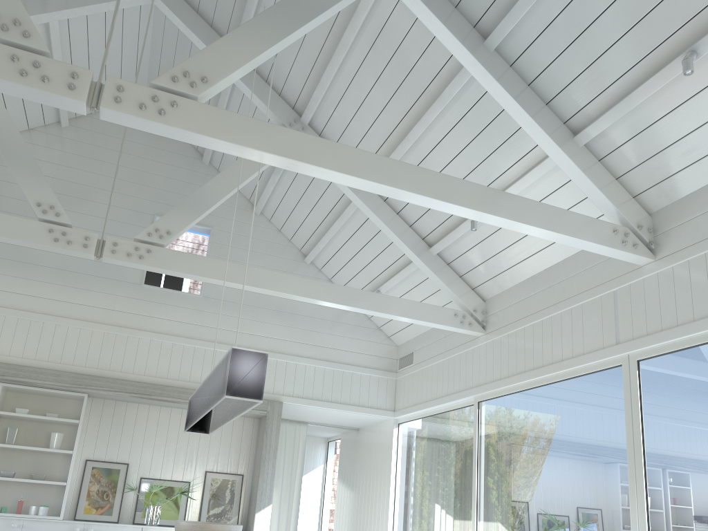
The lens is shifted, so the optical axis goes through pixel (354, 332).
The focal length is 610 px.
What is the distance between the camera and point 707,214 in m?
4.27

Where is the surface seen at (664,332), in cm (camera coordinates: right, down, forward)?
(226, 0, 444)

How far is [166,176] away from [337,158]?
515 cm

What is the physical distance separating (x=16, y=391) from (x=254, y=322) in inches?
117

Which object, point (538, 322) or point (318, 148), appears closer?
point (318, 148)

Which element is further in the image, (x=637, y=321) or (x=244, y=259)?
(x=244, y=259)

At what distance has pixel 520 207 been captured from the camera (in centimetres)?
427

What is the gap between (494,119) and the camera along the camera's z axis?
5.15 metres

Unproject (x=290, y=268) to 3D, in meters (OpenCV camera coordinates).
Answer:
(-0.90, -0.90, 8.57)

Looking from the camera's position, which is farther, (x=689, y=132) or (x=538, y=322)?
(x=538, y=322)

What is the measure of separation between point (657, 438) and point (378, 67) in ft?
12.6

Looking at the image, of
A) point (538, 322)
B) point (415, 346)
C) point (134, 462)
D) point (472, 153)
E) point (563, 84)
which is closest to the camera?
point (563, 84)

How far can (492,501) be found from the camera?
611cm

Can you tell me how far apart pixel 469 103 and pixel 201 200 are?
264 centimetres

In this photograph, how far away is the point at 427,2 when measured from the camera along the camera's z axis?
443 centimetres

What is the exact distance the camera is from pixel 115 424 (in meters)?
7.57

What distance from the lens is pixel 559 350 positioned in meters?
5.51

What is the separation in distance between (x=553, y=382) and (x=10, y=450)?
20.3 ft

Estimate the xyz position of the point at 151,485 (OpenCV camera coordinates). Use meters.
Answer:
(-2.34, 1.77, 7.05)

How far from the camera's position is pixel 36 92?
10.7 feet

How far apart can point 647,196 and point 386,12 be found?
2546 millimetres

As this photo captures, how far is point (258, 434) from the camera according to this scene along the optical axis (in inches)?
320

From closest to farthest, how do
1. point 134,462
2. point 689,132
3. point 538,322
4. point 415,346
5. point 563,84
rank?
point 689,132
point 563,84
point 538,322
point 134,462
point 415,346
